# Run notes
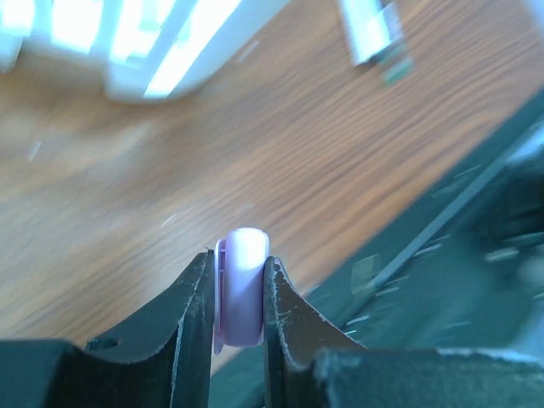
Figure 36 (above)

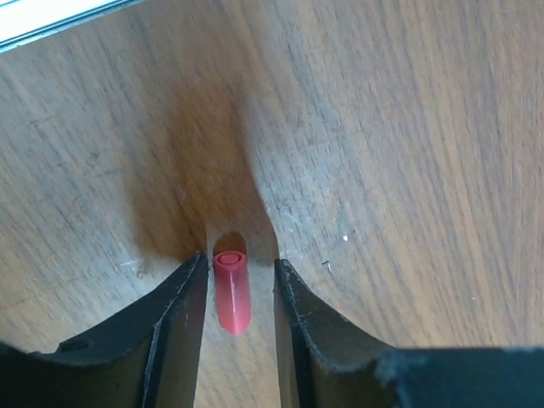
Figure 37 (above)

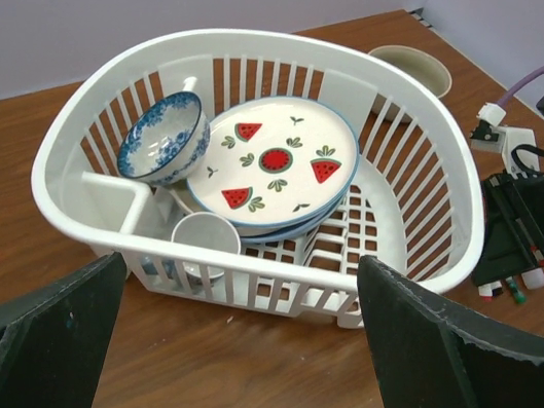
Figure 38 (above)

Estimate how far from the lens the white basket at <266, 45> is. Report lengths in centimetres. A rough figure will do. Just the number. 50
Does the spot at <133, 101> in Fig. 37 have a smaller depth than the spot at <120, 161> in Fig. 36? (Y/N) Y.
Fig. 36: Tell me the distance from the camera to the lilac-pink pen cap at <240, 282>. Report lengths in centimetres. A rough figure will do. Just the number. 13
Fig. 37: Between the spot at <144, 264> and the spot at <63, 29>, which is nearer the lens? spot at <63, 29>
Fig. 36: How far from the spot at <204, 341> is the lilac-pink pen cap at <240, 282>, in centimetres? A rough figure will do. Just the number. 2
